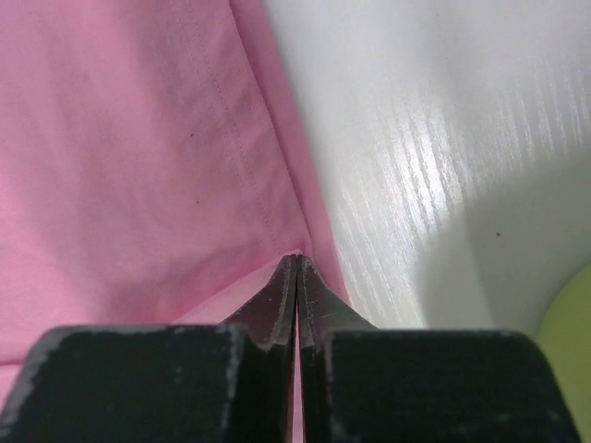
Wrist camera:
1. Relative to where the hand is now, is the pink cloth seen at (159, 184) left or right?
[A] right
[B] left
[B] left
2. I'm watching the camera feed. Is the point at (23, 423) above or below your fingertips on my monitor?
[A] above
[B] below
[B] below
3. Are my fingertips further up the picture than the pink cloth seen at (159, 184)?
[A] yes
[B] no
[B] no
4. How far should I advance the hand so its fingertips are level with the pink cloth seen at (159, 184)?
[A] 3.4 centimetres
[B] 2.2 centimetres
[A] 3.4 centimetres
